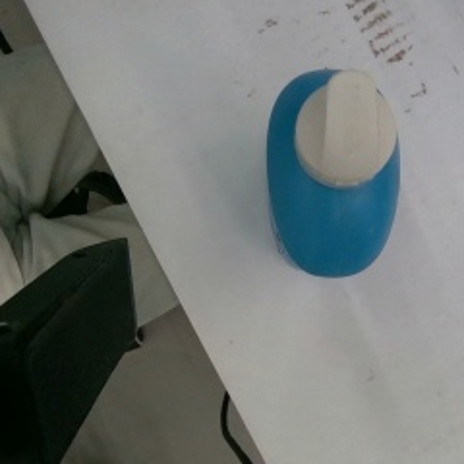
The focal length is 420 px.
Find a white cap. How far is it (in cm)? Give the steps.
Location: (345, 124)
Endpoints: (308, 171), (382, 97)
Size in pixels = √((382 − 308)² + (171 − 97)²) = 105 px
True size ≈ 3.2 cm
Depth = focal length × true size ÷ size in pixels = 420 × 3.2 ÷ 105 = 12.8 cm
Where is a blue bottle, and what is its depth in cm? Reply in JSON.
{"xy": [333, 165], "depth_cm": 13.1}
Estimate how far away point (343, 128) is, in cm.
12.6
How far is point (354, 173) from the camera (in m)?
0.133
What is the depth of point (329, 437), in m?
0.315
